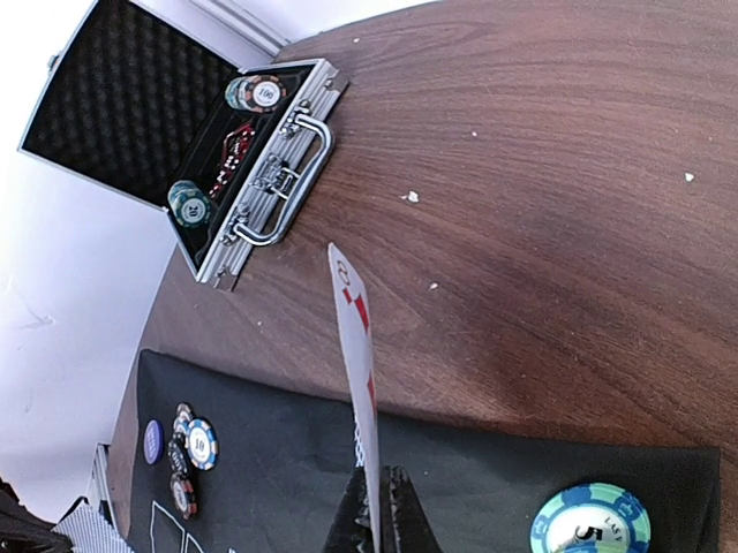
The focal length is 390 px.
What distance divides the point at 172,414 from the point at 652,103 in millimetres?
414

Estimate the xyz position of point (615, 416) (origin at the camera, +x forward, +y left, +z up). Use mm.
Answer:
(111, -83, -49)

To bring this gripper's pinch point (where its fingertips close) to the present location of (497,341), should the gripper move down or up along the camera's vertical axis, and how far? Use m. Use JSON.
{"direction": "up", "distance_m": 0.027}

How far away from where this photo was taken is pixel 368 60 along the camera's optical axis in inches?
11.61

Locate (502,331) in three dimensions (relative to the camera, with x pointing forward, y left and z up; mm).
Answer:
(152, -52, -23)

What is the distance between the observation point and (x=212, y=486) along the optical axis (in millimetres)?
245

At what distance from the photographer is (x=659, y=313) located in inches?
4.39

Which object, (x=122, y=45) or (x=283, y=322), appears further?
(x=122, y=45)

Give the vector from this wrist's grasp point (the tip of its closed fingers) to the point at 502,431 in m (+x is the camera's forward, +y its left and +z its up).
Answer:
(0.044, -0.047, -0.006)

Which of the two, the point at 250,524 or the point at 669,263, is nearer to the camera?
the point at 669,263

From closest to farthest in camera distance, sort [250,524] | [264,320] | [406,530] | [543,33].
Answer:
1. [406,530]
2. [543,33]
3. [250,524]
4. [264,320]

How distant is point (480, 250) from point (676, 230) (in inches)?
3.36

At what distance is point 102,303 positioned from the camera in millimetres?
471

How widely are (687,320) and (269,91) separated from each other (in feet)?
1.26

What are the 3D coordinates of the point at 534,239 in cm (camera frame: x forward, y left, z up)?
(15.4, -6.7, 1.4)

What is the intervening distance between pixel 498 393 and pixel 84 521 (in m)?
0.30

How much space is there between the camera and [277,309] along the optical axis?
0.26 metres

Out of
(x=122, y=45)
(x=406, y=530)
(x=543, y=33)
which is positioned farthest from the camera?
(x=122, y=45)

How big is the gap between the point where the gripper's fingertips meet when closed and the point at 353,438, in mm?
86

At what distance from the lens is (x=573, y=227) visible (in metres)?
0.14

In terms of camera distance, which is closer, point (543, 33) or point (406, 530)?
point (406, 530)

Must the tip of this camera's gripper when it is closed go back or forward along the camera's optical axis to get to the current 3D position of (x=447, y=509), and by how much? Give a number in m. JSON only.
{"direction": "forward", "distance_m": 0.042}

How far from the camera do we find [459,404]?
0.15 meters

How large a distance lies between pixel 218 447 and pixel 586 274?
0.853ft

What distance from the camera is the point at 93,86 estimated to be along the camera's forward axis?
31.6cm

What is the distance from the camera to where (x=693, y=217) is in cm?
11.0

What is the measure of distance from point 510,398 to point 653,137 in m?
0.12
